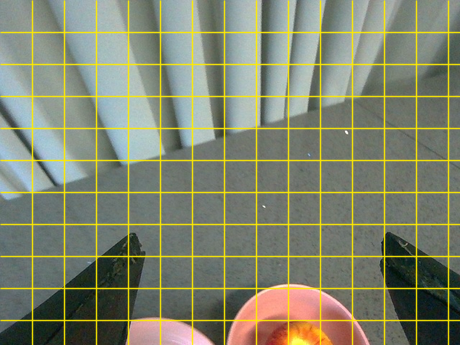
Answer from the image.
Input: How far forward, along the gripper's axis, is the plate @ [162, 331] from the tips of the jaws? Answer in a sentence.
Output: In the gripper's forward direction, the gap from the tips to the plate @ [162, 331] measures 10.2 centimetres.
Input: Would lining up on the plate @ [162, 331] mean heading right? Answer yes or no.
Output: no
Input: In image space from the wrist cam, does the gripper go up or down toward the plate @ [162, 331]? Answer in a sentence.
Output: Going by the hand-eye camera, the hand must shift toward the plate @ [162, 331] down.
